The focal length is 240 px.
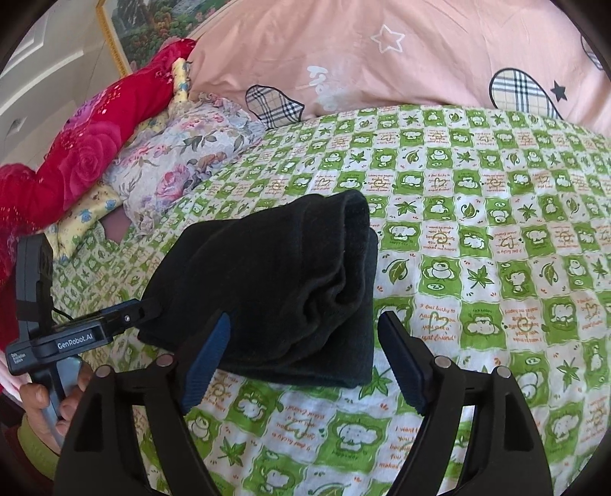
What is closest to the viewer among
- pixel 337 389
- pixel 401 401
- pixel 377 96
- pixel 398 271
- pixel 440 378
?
pixel 440 378

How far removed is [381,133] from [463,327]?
0.30 metres

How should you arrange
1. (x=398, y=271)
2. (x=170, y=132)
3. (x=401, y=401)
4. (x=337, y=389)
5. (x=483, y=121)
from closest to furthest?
(x=401, y=401), (x=337, y=389), (x=398, y=271), (x=483, y=121), (x=170, y=132)

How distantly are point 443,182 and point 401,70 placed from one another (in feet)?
0.74

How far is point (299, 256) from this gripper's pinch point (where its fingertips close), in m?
0.04

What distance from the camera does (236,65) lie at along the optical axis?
15.49 inches

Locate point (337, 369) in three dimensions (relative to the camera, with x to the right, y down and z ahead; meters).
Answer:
(0.018, 0.065, 0.117)

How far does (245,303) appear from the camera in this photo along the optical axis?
15.0 centimetres

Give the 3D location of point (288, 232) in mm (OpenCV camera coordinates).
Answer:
(-10, -13, 151)

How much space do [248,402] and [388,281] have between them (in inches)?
5.91

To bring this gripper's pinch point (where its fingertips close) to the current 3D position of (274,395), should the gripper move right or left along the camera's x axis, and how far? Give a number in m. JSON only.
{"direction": "left", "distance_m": 0.023}

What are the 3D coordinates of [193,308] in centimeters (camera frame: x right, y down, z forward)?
(-8.7, 4.5, 17.0)

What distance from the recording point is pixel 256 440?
4.99 inches

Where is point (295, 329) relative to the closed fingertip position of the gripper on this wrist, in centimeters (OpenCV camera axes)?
(-0.5, 0.2, -1.8)

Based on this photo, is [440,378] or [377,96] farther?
[377,96]

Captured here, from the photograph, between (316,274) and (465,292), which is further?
(465,292)

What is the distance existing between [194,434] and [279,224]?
18.8cm

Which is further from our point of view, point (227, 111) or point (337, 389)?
point (227, 111)

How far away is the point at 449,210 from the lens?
216mm

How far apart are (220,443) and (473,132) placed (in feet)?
1.54

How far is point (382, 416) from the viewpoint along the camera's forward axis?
0.392 ft

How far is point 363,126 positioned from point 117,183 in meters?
0.55

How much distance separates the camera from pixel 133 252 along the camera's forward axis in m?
0.39

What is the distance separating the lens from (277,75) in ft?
1.26

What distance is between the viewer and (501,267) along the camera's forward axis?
0.506 ft

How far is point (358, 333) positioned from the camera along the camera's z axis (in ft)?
0.41

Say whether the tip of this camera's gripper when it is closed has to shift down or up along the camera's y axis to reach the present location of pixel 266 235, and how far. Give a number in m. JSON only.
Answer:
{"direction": "up", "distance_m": 0.047}
